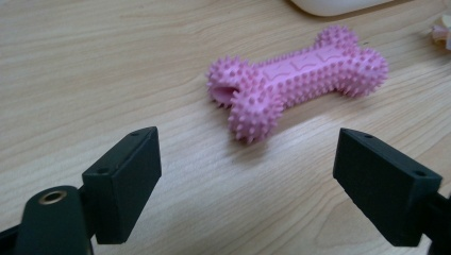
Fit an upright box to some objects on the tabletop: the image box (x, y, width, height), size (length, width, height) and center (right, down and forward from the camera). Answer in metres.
- pink spiky bone toy: [206, 27, 182, 116]; [0.111, 0.053, 0.032]; [0.047, -0.028, 0.154] m

